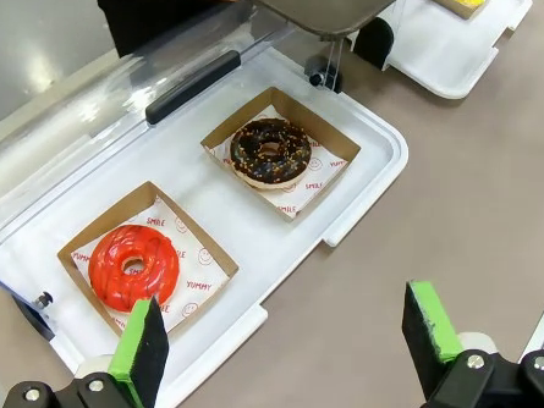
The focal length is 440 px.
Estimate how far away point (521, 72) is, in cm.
67.4
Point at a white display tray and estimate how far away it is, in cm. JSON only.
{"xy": [164, 153], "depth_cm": 52.3}
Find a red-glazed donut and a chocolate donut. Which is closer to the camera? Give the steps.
Red-glazed donut: pixel (131, 243), depth ≈ 42.1 cm
Chocolate donut: pixel (269, 147), depth ≈ 50.6 cm
Compare the depths: 42.1 < 50.6
Closer to the camera: red-glazed donut
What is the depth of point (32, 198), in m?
0.301
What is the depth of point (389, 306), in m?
0.445
